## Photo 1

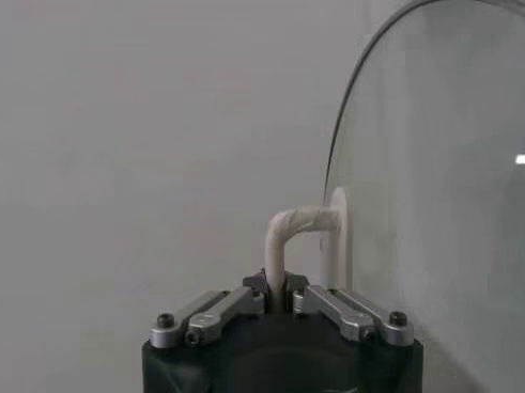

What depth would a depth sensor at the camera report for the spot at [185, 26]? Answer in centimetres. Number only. 54.0
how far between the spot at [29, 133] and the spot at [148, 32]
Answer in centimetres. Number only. 24.5
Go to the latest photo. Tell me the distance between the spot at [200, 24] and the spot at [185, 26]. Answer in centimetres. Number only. 2.3
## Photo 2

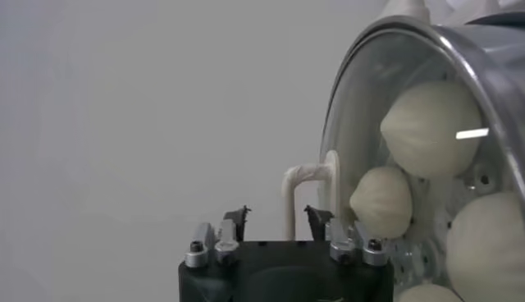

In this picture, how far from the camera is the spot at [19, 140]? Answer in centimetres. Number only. 48.5
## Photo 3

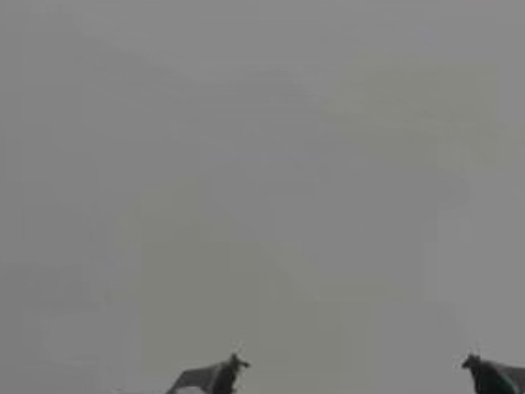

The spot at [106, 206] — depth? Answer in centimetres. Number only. 63.6
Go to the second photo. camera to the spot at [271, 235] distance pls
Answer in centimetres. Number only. 50.9
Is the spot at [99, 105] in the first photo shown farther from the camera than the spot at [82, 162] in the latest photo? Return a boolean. false
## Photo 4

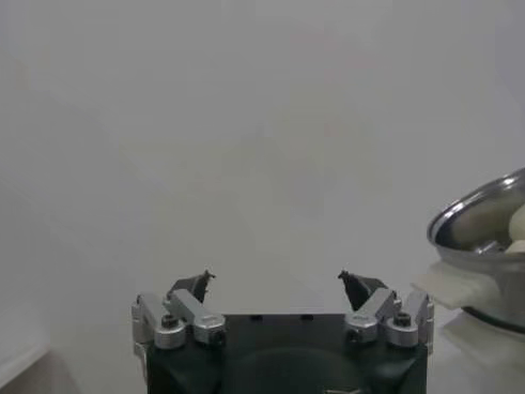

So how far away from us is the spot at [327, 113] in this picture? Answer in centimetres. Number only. 62.7
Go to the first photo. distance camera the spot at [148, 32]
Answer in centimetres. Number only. 53.8
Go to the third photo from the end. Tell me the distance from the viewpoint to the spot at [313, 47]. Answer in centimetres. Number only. 53.5
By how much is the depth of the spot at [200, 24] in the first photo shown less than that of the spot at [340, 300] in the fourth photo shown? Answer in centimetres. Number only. 12.5
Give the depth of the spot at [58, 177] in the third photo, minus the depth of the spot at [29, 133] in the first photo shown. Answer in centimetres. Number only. 9.5
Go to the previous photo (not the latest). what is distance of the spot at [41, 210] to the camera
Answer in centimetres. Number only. 64.0
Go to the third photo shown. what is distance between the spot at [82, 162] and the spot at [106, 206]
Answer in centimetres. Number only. 5.0
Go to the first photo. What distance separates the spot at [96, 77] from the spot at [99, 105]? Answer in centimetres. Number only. 4.3
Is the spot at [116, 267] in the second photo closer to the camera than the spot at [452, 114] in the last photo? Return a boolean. true
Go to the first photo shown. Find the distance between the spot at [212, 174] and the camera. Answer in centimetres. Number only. 55.9
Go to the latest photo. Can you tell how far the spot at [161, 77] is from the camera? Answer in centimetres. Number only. 61.8
